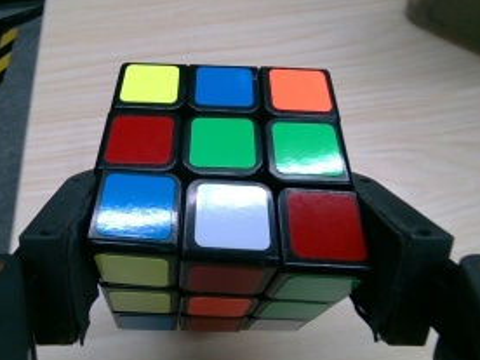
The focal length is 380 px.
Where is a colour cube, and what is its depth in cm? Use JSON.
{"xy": [225, 244], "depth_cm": 6.9}
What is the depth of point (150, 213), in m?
0.072
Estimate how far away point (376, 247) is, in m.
0.071
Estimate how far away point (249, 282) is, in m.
0.075
